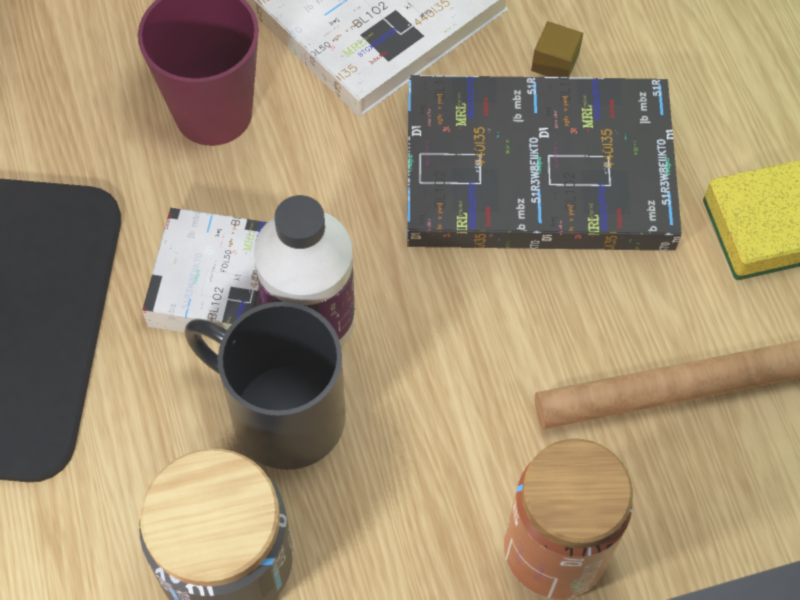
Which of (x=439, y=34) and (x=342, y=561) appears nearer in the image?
(x=342, y=561)

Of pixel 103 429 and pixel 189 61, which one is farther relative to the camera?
pixel 189 61

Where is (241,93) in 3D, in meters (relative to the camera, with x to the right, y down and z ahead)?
(-0.110, -0.143, 0.980)

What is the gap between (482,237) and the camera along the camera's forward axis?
982 mm

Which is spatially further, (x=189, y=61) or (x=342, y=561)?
(x=189, y=61)

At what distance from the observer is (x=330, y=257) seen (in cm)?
86.4

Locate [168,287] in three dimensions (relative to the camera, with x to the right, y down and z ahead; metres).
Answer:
(-0.155, -0.008, 0.949)

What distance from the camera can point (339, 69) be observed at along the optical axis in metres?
1.035

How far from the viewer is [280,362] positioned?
94.3 cm

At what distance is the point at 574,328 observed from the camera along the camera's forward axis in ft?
3.179

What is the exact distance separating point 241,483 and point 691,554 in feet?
0.964

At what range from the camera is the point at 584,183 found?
39.08 inches

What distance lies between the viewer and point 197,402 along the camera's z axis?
3.089ft

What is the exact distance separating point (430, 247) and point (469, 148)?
0.076 metres

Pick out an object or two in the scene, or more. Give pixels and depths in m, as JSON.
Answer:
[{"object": "box", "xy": [203, 270], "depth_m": 0.955}, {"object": "cup", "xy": [203, 53], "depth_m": 1.026}]

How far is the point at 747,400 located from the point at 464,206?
23.2 cm

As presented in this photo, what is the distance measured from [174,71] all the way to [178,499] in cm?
35.0

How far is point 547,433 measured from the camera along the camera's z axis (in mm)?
935
